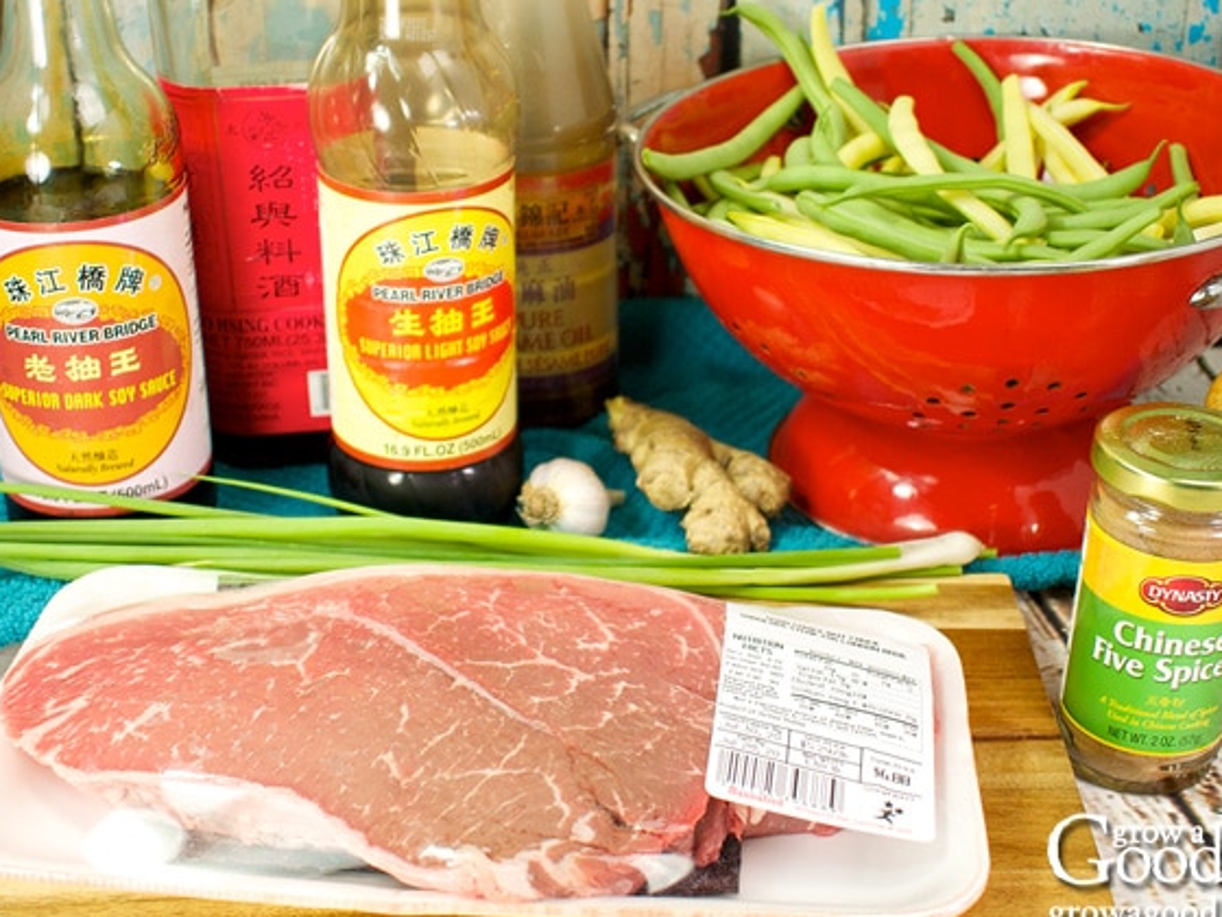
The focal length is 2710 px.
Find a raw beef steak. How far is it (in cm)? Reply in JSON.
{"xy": [400, 723], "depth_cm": 67.4}
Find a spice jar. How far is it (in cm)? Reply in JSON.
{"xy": [1164, 592], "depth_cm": 68.9}
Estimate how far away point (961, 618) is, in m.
0.784
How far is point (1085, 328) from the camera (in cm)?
76.8
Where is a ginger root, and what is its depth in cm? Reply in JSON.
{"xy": [699, 479], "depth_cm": 84.2}
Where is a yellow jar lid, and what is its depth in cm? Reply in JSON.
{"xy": [1185, 457], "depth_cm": 68.9}
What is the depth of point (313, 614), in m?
0.717
